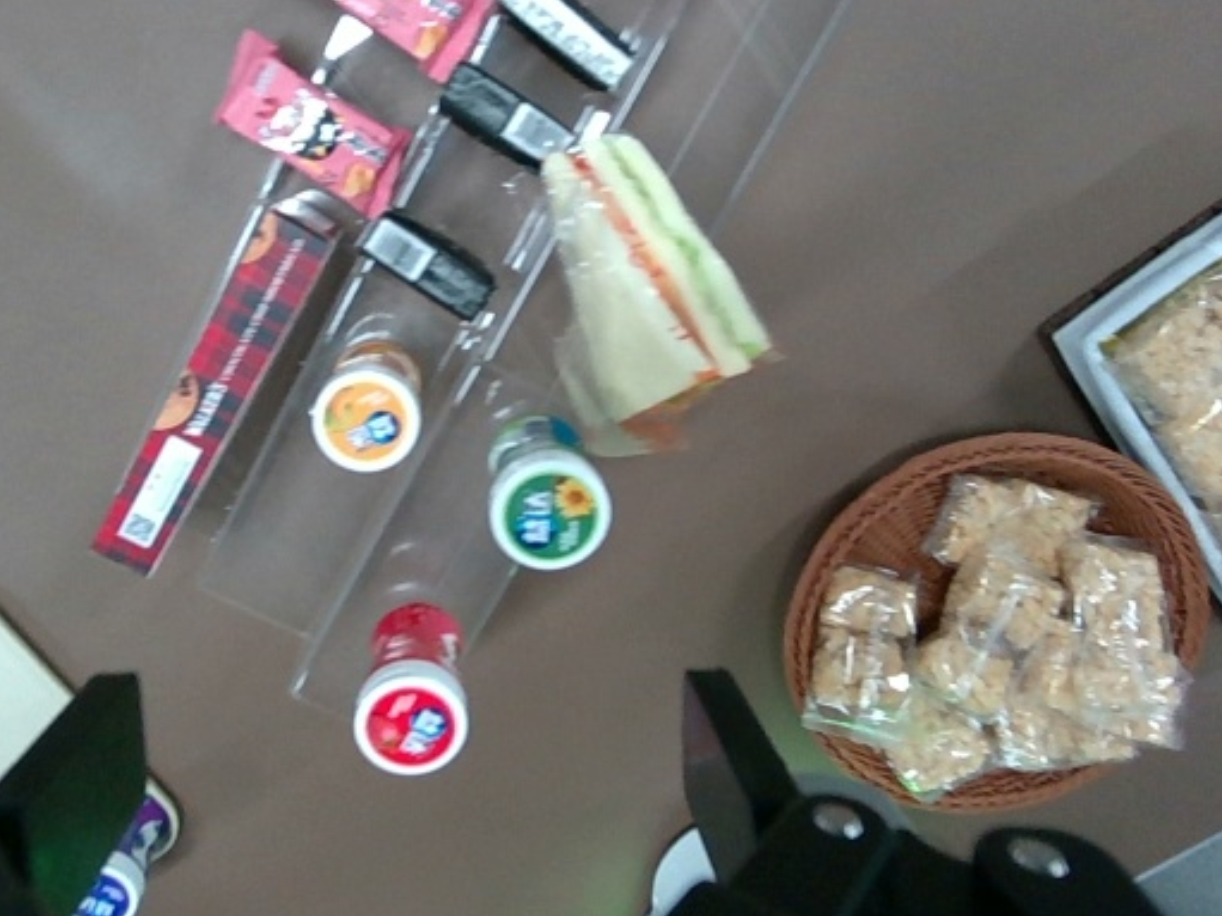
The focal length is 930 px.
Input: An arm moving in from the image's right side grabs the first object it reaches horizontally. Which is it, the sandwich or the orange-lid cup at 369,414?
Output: The sandwich.
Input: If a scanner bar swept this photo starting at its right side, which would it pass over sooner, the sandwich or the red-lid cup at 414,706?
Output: The sandwich.
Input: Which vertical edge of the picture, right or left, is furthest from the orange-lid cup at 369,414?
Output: Right.
